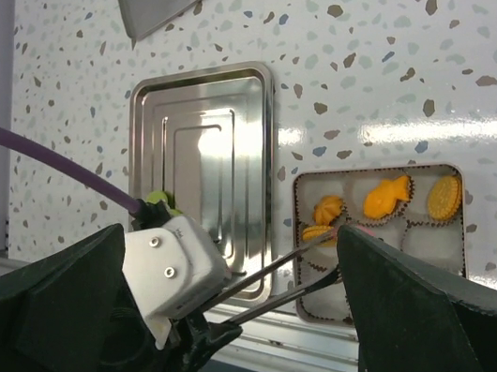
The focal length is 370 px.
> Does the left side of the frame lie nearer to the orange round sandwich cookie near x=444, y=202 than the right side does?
no
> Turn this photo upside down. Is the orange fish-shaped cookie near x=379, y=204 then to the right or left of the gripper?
left
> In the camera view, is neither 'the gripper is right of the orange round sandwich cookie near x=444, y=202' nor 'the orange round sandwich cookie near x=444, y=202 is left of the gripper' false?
no
